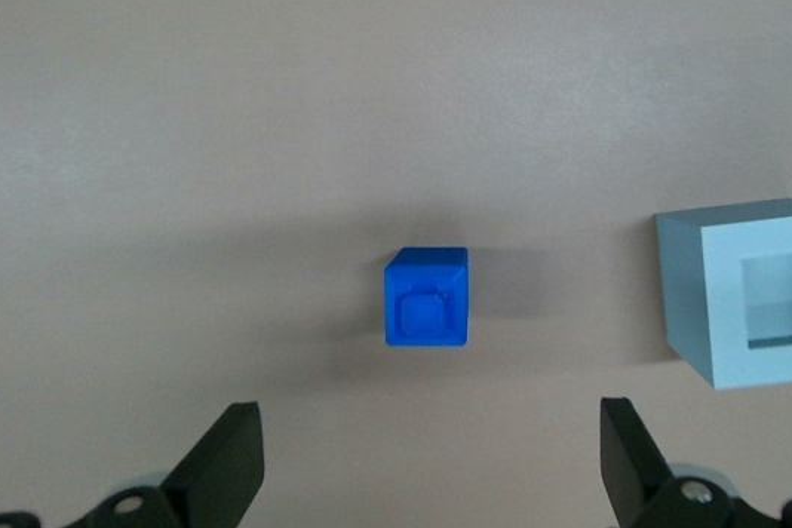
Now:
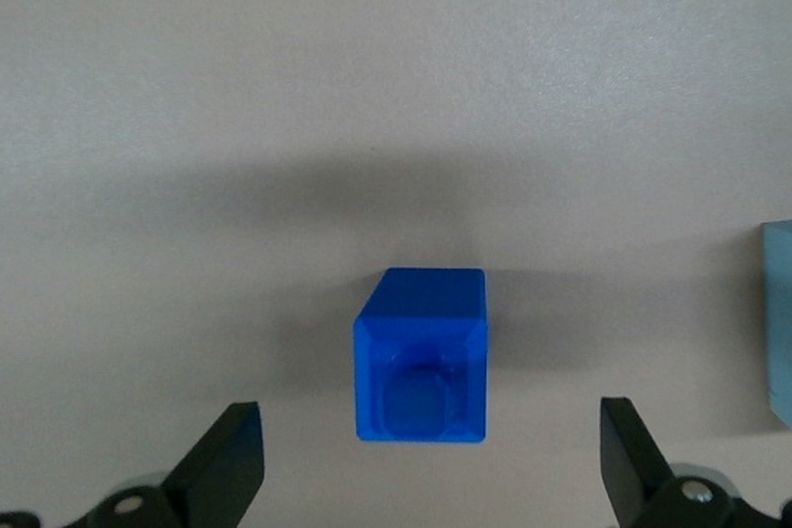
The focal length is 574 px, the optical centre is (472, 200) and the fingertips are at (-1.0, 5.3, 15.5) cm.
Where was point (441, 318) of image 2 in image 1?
[438, 265]
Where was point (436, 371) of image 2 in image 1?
[435, 293]
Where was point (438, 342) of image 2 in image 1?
[436, 279]
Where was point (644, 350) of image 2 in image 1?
[578, 303]
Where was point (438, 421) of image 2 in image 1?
[436, 326]
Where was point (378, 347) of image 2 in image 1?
[399, 285]
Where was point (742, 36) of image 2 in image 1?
[634, 90]
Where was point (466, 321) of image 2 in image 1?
[454, 267]
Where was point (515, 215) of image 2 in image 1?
[488, 211]
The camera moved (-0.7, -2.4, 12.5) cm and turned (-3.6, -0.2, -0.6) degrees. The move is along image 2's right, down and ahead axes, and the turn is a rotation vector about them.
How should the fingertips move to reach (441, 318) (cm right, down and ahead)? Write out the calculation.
Match in image 1: (438, 265)
Lens distortion: small
Corrected for the turn = (438, 265) rotated by (3.6, 0.2, 0.6) degrees = (440, 228)
Disparity in y = 228 - 318 = -90 px
Pixels from centre = 228 - 200 = 28 px
Depth = (focal length * move down - pixels from centre * move ahead) / disparity = (574 * (-2.4) - 28 * 12.5) / (-90) = (-1377.6 - 350) / (-90) = -1727.6 / (-90) = 19.2 cm
Right of the camera = (x - centre x) * depth / focal length = (441 - 472) * 19.2 / 574 = -1.0 cm
Down from the camera = (y - centre y) * depth / focal length = (318 - 200) * 19.2 / 574 = 3.9 cm
From the fingertips = (right, down, depth) - fingertips = (-1.0, 3.9, 19.2) - (-1.0, 5.3, 15.5) = (0.0, -1.4, 3.7) cm
Between the fingers? no
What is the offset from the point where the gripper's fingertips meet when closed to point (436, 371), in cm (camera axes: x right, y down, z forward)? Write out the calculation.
Match in image 1: (435, 293)
Lens distortion: small
Corrected for the turn = (435, 293) rotated by (3.6, 0.2, 0.6) degrees = (437, 256)
Disparity in y = 256 - 371 = -115 px
Pixels from centre = 256 - 200 = 56 px
Depth = (focal length * move down - pixels from centre * move ahead) / disparity = (574 * (-2.4) - 56 * 12.5) / (-115) = (-1377.6 - 700) / (-115) = -2077.6 / (-115) = 18.1 cm
Right of the camera = (x - centre x) * depth / focal length = (436 - 472) * 18.1 / 574 = -1.1 cm
Down from the camera = (y - centre y) * depth / focal length = (371 - 200) * 18.1 / 574 = 5.4 cm
From the fingertips = (right, down, depth) - fingertips = (-1.1, 5.4, 18.1) - (-1.0, 5.3, 15.5) = (-0.1, 0.1, 2.6) cm
Between the fingers? no
